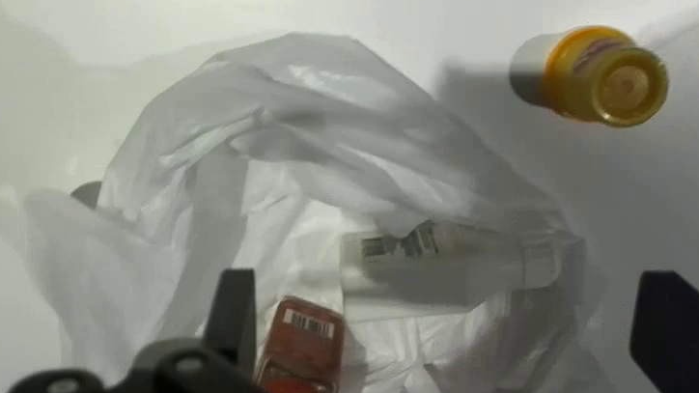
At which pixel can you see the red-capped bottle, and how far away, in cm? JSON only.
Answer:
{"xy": [305, 340], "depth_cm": 40.0}

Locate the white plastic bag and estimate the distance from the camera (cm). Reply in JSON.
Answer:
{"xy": [320, 110], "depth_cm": 36.5}

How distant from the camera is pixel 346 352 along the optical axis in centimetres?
43.5

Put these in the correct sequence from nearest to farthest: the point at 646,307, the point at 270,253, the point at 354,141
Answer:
the point at 646,307 → the point at 354,141 → the point at 270,253

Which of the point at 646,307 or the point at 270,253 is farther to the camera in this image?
the point at 270,253

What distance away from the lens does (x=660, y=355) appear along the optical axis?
0.152 meters

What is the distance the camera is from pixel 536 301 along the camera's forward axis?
15.93 inches

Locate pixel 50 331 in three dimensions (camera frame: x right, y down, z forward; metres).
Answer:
(-0.197, 0.089, 0.458)

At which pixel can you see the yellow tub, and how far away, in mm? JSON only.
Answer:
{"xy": [591, 77], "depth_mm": 340}

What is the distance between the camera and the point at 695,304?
0.460 ft

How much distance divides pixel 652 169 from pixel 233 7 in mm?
252

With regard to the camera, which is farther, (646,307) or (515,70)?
(515,70)

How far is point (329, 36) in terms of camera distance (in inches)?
15.32

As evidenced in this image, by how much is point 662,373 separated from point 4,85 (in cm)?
38.2

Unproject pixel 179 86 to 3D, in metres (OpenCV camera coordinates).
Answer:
(-0.095, -0.061, 0.388)

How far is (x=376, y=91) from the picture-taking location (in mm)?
373

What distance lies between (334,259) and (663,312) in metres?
0.277

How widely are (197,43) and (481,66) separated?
158 mm

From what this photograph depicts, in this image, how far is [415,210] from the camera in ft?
1.274

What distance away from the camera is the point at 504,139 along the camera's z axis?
40.7cm

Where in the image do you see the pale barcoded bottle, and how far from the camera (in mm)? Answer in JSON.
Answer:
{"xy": [432, 274], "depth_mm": 393}
